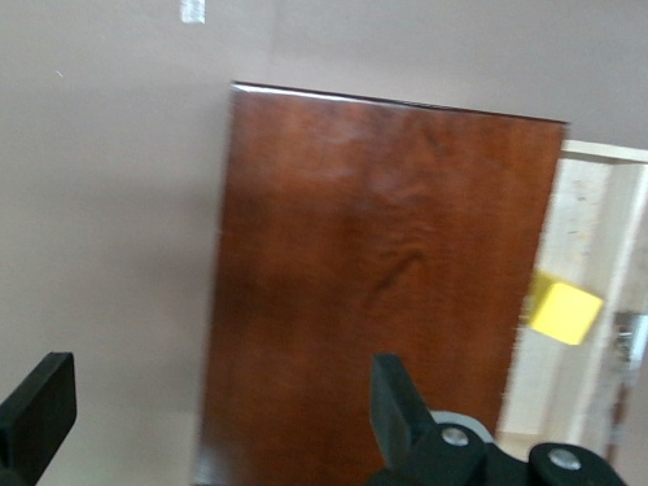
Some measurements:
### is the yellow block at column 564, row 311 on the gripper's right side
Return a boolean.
true

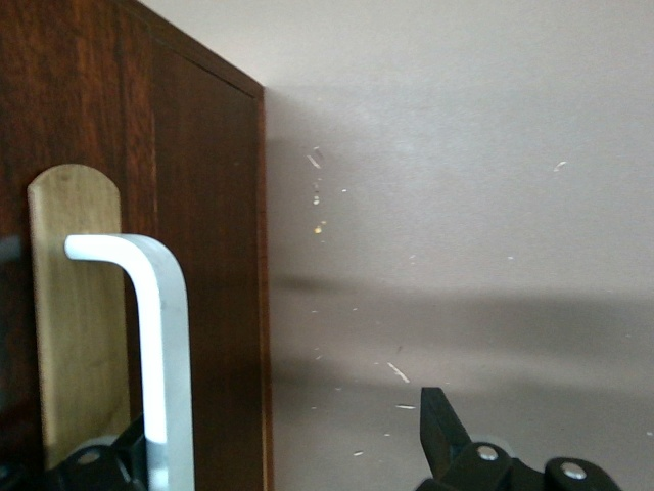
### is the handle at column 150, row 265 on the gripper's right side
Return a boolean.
false

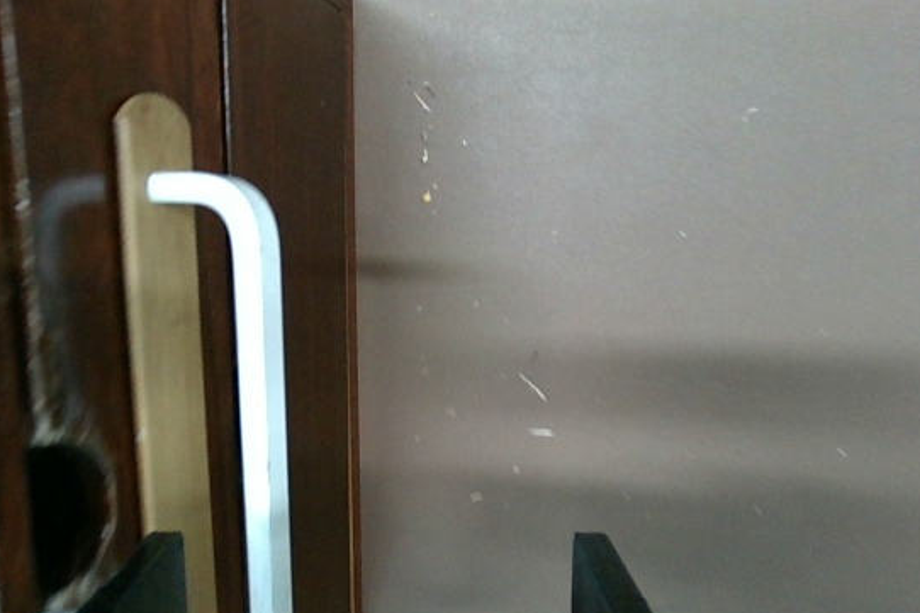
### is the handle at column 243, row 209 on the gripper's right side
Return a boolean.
false

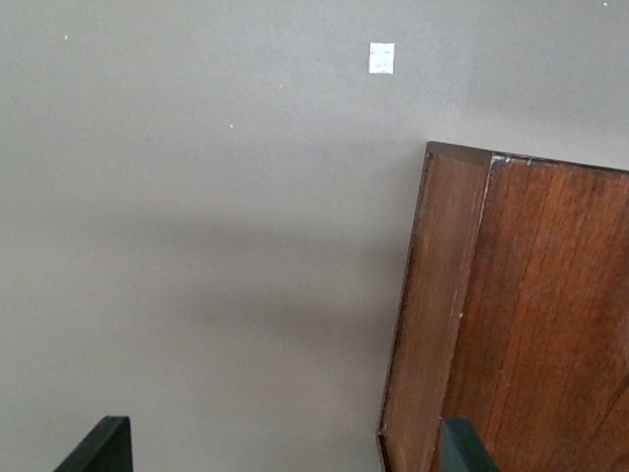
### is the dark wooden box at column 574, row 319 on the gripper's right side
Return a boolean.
true

